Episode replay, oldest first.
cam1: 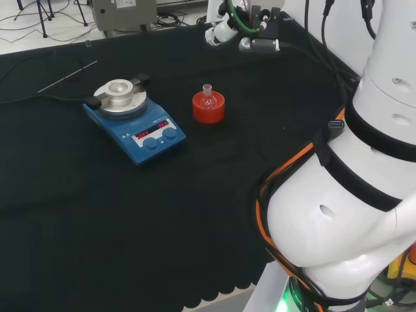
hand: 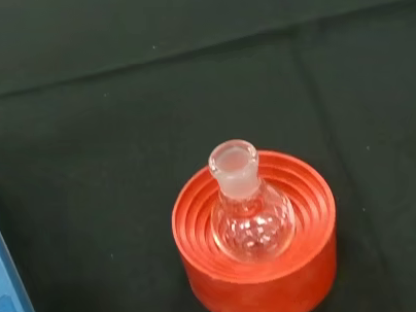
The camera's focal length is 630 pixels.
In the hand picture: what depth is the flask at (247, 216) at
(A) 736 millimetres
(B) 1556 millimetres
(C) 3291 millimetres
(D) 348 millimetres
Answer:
D
